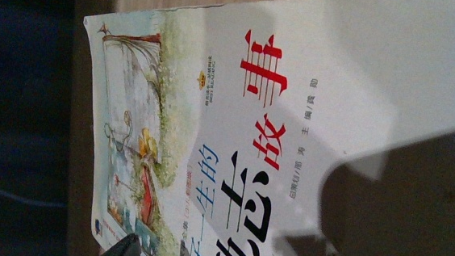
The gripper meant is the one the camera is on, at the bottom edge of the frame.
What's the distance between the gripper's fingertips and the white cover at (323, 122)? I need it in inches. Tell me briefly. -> 1.8 in away.
